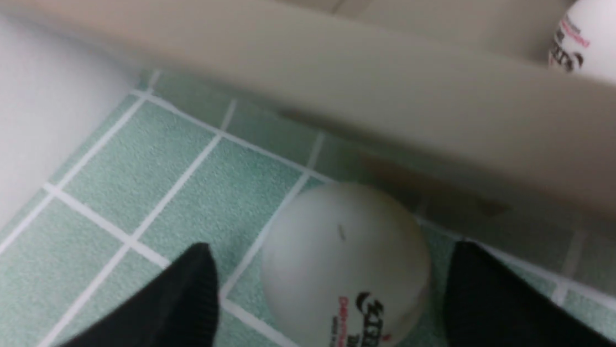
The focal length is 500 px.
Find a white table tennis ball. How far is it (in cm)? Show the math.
Location: (346, 263)
Endpoints: (262, 265), (430, 265)
Apparent size = 430 - 262 = 168 px
Real size ~ 3.8 cm
Distance = focal length * real size / apparent size = 500 * 3.8 / 168 = 11.3 cm
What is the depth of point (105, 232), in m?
0.177
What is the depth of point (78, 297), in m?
0.164
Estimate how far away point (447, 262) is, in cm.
13.9
